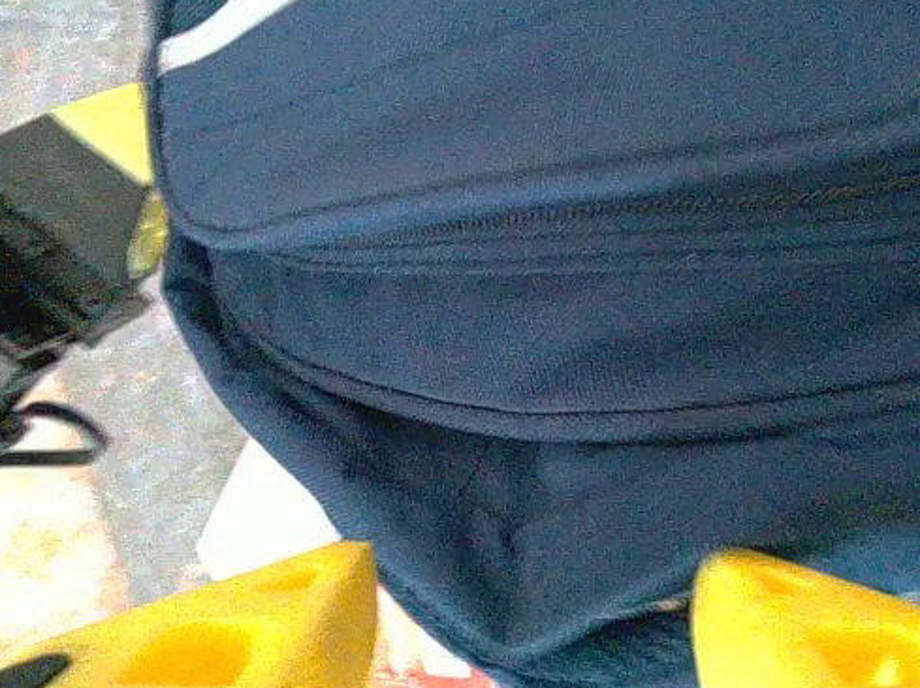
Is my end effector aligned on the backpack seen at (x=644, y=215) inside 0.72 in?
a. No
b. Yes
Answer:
a
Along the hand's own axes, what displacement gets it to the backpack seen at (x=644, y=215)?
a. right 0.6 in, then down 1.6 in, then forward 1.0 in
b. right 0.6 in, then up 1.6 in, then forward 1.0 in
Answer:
b
